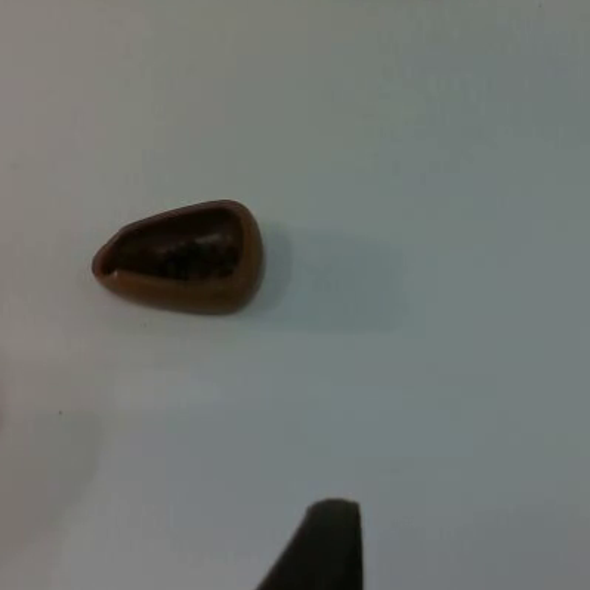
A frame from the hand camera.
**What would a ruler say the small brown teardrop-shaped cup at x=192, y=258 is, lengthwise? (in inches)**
Roughly 4 inches.

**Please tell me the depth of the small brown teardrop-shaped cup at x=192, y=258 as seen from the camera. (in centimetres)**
Roughly 52 centimetres.

